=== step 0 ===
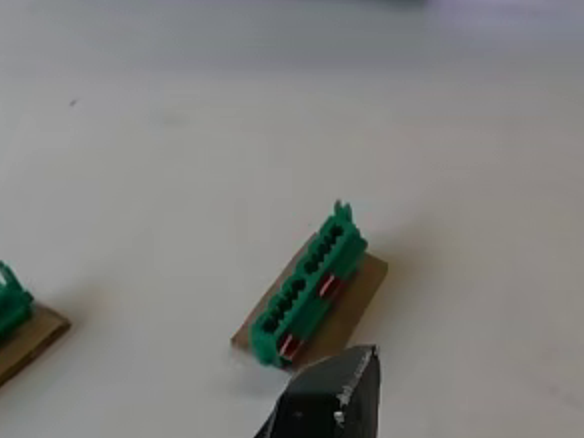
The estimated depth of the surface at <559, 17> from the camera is two hundred ninety-five millimetres.
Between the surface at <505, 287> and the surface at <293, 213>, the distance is sixty-nine millimetres.
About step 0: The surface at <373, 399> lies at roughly ninety-one millimetres from the camera.
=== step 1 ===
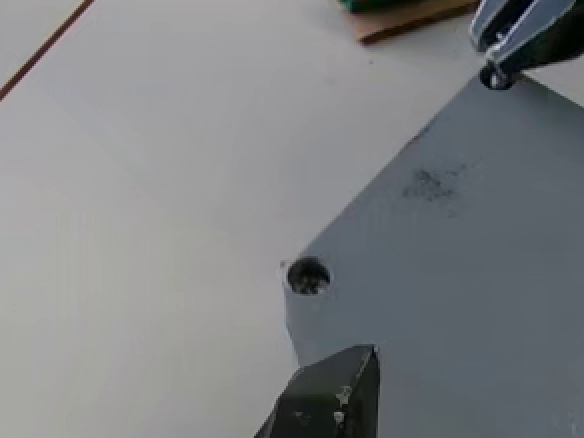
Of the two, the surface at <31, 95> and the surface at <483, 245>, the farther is the surface at <31, 95>.
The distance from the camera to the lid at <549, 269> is one hundred thirty-six millimetres.
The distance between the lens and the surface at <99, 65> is two hundred forty-two millimetres.
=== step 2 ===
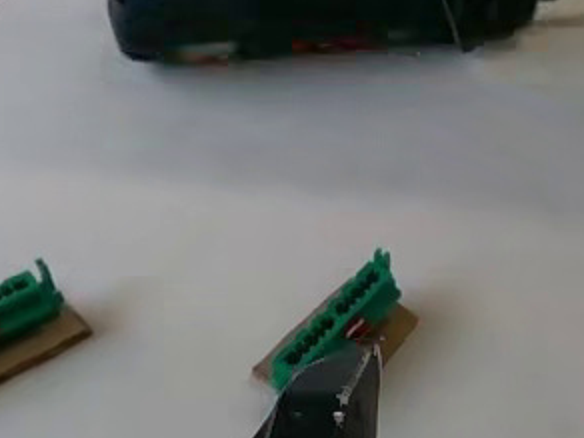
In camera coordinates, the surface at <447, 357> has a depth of two hundred eleven millimetres.
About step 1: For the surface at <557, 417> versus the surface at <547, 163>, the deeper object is the surface at <547, 163>.
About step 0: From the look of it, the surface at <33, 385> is two hundred seventeen millimetres from the camera.
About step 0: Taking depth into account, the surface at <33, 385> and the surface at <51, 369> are six millimetres apart.
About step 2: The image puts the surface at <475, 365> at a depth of two hundred seven millimetres.
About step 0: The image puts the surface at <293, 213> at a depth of two hundred forty-six millimetres.
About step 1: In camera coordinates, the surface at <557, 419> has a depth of one hundred twenty millimetres.
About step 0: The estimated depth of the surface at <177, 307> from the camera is two hundred twenty-eight millimetres.
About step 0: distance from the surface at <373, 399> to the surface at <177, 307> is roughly one hundred forty-four millimetres
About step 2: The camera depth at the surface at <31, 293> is two hundred nineteen millimetres.
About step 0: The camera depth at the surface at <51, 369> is two hundred twenty millimetres.
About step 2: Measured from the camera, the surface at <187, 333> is two hundred twenty-one millimetres away.
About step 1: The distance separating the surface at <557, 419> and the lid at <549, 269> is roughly twenty-eight millimetres.
